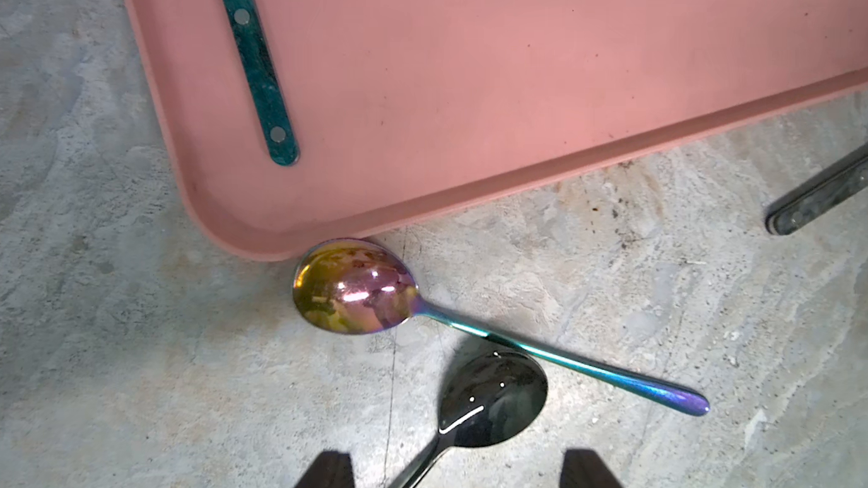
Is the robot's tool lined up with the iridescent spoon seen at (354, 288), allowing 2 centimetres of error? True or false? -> false
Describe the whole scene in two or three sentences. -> A pink tray with a teal riveted handle lying in it rests on a mottled grey, stone-like surface. Beside the tray are a shiny rainbow-coloured spoon and a black spoon, with a dark riveted handle at the right edge. The dark tips of a gripper show at the bottom of the view.
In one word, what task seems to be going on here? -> Sorting
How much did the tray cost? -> Can't tell from the photo.
